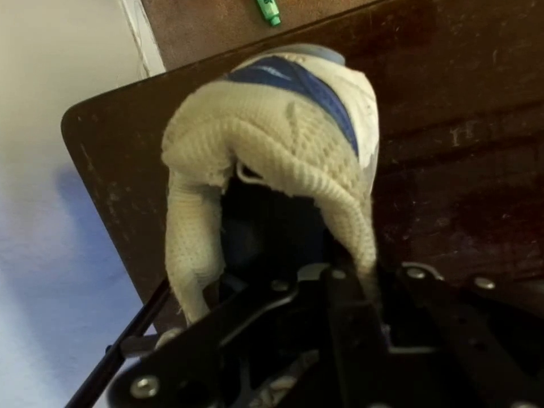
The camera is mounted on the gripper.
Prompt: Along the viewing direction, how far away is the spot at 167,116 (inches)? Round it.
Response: 15 inches.

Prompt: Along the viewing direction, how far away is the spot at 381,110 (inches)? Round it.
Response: 14 inches.

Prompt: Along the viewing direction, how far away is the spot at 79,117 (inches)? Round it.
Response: 16 inches.

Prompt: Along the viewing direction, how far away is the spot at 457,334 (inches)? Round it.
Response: 4 inches.

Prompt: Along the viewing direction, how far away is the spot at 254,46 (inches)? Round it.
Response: 14 inches.

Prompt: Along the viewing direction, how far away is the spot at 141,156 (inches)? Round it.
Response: 16 inches.

